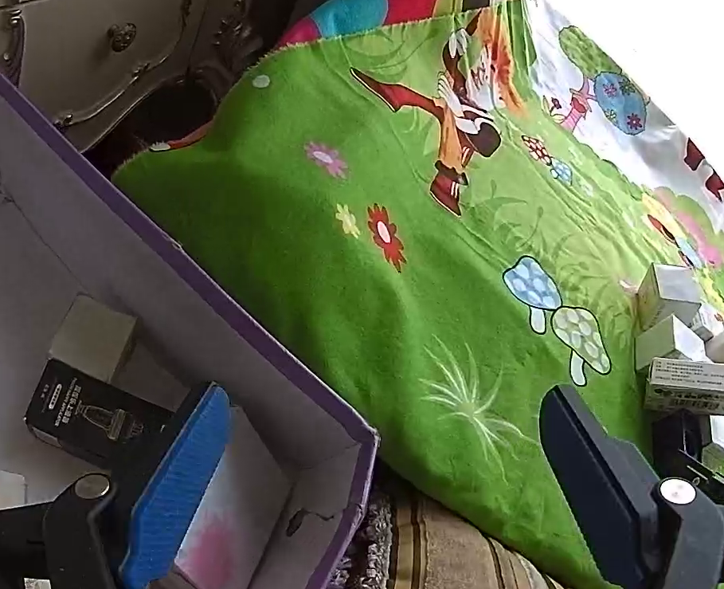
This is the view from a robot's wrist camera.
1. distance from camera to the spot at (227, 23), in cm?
48.3 cm
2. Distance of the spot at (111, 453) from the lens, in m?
0.214 m
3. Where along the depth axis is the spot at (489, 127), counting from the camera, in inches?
15.9 in
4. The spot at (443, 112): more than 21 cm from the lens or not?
yes
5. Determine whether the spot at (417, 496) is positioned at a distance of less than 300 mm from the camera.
yes
